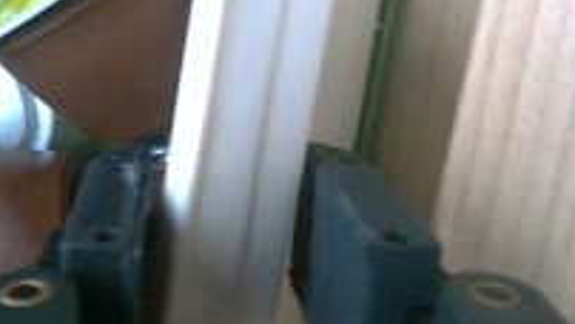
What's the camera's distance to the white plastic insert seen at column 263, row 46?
0.076 m
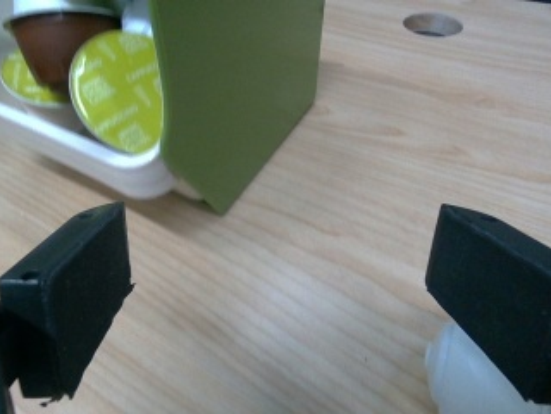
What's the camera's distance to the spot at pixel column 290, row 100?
0.221 m
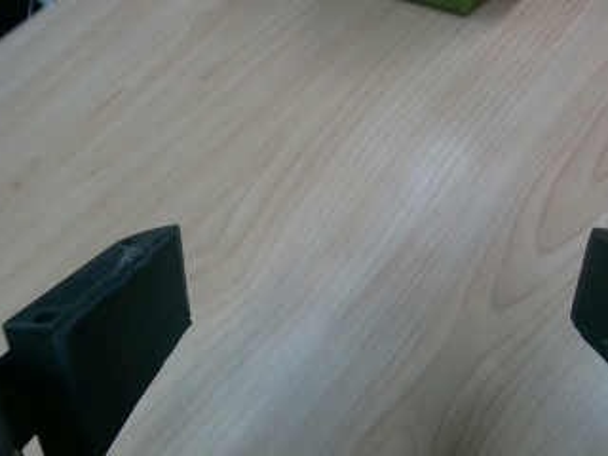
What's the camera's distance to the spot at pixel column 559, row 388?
0.127 m
